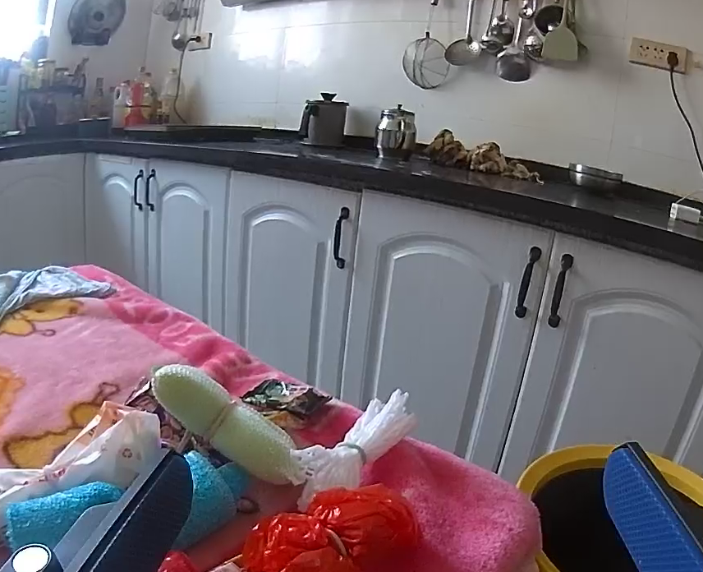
Input: depth from camera for the point at (277, 314)
(in centimetres)
Output: around 123.0 cm
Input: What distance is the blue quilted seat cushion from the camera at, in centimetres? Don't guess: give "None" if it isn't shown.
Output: None
Input: Find a dark wrapper and give the pixel. Don't guess: give "None" if it isn't shown.
Output: (282, 401)
Input: Checking: how far is the red plastic bag from my camera right now, in centimetres? Don't guess: give "None" if it isn't shown.
Output: around 25.3 cm
Input: The point at (573, 402) and the white printed bag: which of them is farther from the lens? Don't guess: give "None" if it isn't shown.
Output: the point at (573, 402)
